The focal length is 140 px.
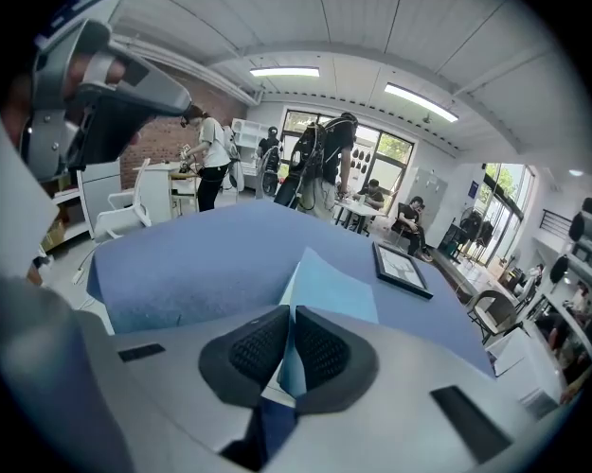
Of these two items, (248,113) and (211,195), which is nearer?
(211,195)

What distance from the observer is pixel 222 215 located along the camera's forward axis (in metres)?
0.40

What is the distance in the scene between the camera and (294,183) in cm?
119.0

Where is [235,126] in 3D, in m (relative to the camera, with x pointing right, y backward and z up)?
(-1.581, -3.037, 2.887)

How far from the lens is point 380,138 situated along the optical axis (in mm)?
3100

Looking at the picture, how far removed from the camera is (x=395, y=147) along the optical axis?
3064 millimetres

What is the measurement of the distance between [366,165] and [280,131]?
8.714ft

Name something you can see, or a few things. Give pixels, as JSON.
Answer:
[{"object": "notebook", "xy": [330, 289]}]

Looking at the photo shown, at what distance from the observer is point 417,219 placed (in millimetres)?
2541

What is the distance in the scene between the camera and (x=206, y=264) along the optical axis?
227 millimetres

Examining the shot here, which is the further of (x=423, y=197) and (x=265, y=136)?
(x=265, y=136)

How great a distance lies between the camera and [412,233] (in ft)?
7.52

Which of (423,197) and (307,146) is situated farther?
(423,197)

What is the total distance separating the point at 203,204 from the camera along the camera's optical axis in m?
1.60

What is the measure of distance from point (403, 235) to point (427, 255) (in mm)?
631

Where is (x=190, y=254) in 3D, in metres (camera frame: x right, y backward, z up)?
(-0.200, -0.237, -0.034)

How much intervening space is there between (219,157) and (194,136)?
226.2 cm

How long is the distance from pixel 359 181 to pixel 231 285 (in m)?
4.34
